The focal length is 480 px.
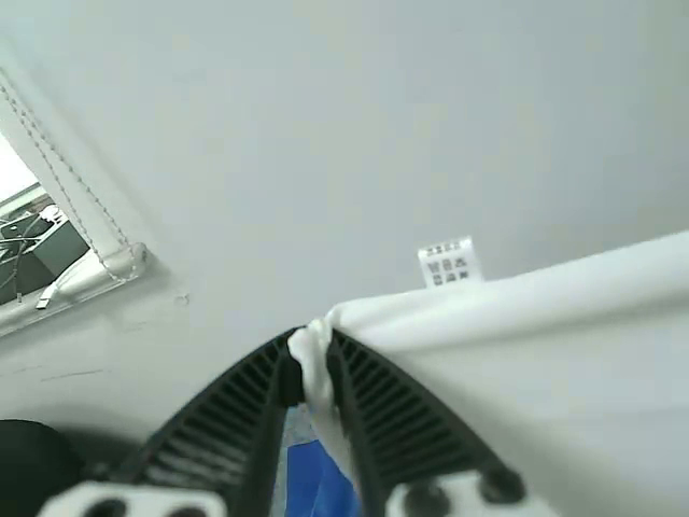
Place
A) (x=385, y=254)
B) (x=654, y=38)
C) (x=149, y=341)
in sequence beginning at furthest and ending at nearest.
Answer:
(x=149, y=341) → (x=385, y=254) → (x=654, y=38)

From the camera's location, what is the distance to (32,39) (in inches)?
19.10

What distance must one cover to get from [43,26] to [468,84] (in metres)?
0.43

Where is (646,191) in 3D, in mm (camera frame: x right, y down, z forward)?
(332, -75, 533)

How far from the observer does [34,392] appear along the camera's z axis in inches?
27.94

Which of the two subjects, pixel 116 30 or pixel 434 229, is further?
pixel 434 229

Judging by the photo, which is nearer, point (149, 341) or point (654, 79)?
point (654, 79)

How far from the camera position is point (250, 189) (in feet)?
1.81

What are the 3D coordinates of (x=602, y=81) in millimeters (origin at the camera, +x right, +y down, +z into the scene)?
(256, -176, 481)

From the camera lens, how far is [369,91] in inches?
19.50

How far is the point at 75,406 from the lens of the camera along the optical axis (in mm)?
722

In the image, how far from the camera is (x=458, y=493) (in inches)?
2.89

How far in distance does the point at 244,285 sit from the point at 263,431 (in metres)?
0.53

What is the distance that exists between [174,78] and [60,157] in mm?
169

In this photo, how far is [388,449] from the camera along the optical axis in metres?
0.09

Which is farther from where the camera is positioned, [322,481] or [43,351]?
[43,351]

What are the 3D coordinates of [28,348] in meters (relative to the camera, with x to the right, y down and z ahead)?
(-0.432, 0.122, 0.669)

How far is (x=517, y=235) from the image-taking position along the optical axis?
1.858 feet

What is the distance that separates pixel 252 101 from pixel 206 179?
0.10 m

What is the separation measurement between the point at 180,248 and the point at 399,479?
21.89 inches

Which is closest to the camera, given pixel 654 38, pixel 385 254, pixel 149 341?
pixel 654 38

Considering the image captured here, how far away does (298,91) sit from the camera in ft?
1.64

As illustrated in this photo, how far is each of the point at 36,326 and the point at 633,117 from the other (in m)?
0.76
